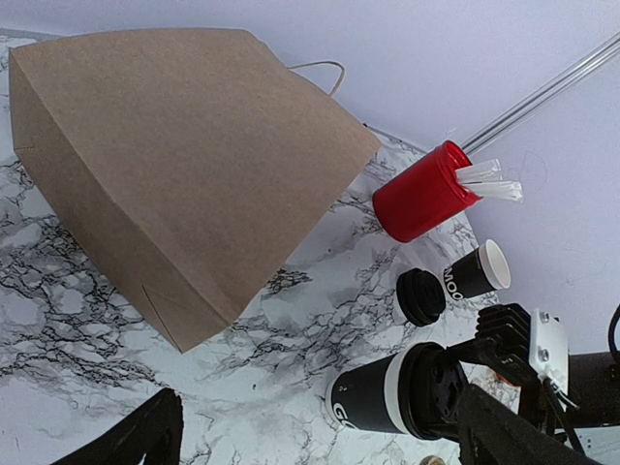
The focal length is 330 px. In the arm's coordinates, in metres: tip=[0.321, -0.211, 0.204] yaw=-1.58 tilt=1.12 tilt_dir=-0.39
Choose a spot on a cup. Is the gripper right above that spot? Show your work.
Cup: pixel (424, 196)
Where the gripper would land: (174, 408)
Gap right in the image ≈ 0.273 m
Gap up in the image ≈ 0.291 m
Image right, in the arm's axes = (cos(yaw), sin(yaw)) = (cos(-1.58), sin(-1.58)) = (-0.009, -1.000)
Image up, in the arm's axes = (-sin(yaw), cos(yaw)) = (1.000, -0.009)
Move = gap right × image right + gap up × image up = 0.273 × (-0.009, -1.000) + 0.291 × (1.000, -0.009) = (0.289, -0.276) m
New position = tip + move = (0.321, -0.211) + (0.289, -0.276) = (0.610, -0.487) m
Length of the move = √(0.289² + (-0.276)²) = 0.400 m
Lined up (within 0.02 m)? 0.400 ≥ 0.02, so no
